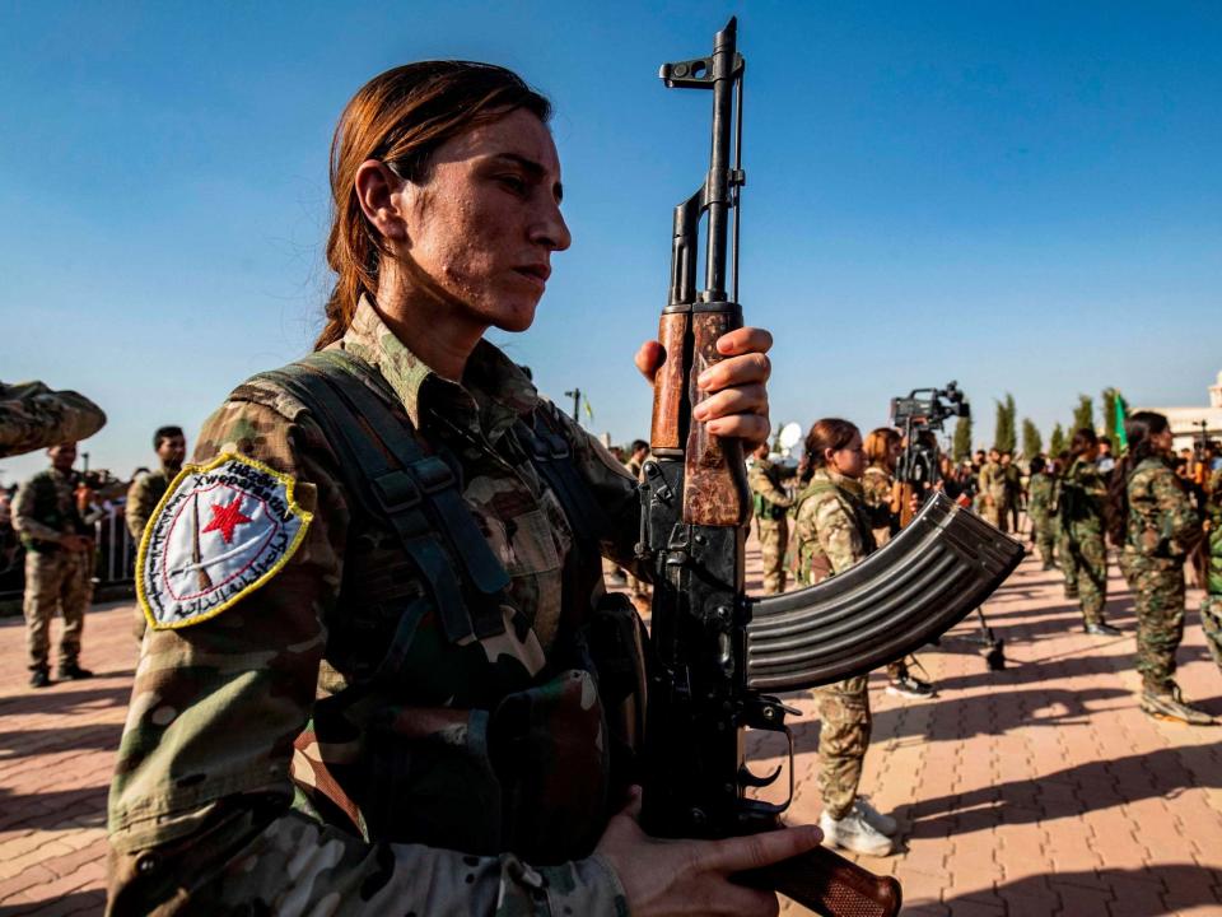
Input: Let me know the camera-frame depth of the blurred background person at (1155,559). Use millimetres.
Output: Its depth is about 4986 millimetres.
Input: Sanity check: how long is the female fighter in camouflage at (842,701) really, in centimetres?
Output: Looks like 165.3 centimetres.
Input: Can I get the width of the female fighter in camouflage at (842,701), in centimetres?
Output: Probably around 42.6 centimetres.
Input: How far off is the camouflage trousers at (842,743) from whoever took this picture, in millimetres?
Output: Somewhere near 3421 millimetres.
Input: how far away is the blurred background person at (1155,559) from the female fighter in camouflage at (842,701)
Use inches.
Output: 103.0 inches or so.
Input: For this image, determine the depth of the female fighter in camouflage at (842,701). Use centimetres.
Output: I'd say 339.9 centimetres.
